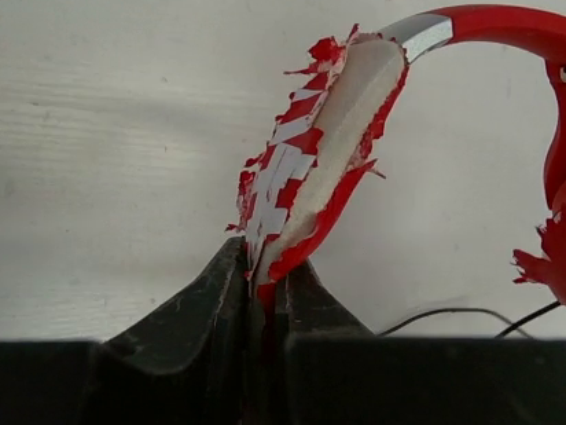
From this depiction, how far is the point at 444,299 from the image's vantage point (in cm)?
38.7

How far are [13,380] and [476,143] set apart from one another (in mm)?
396

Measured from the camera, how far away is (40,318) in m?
0.260

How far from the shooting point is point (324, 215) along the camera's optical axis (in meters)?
0.114

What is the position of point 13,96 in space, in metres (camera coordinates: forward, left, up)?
(0.246, 0.125, 0.053)

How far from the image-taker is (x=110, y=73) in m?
0.266

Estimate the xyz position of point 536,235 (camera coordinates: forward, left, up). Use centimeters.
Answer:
(43.1, -20.4, -1.9)

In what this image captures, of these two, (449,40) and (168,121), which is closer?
(449,40)

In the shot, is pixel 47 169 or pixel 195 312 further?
pixel 47 169

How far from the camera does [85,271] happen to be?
26.9cm

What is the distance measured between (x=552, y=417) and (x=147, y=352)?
0.054 metres

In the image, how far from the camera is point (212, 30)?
0.289 metres

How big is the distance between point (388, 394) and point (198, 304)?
0.222 ft

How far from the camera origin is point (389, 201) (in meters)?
0.356

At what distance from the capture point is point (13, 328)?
255 mm

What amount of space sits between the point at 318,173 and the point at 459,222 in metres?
0.301

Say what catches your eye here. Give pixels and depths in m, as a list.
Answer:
- headphones (331, 139): 0.113 m

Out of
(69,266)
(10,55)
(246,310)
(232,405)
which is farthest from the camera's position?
(69,266)
